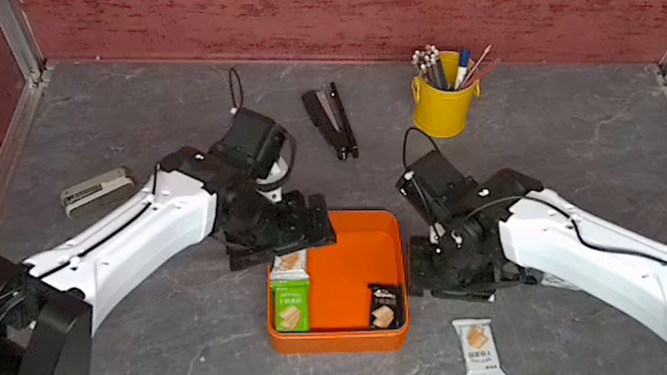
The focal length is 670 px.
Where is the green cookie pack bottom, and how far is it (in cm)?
(292, 297), 91.2 cm
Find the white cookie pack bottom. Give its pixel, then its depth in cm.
(484, 364), 87.6 cm
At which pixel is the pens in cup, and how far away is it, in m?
(457, 68), 1.096 m
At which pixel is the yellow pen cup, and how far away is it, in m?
(441, 113), 1.113 m
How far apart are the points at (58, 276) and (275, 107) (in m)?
0.707
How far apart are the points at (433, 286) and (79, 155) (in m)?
0.646
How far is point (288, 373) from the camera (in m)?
0.881
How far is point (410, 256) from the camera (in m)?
0.797
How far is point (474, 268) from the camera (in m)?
0.740
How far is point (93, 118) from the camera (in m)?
1.154
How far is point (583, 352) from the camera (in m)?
0.902
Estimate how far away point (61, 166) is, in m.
1.094
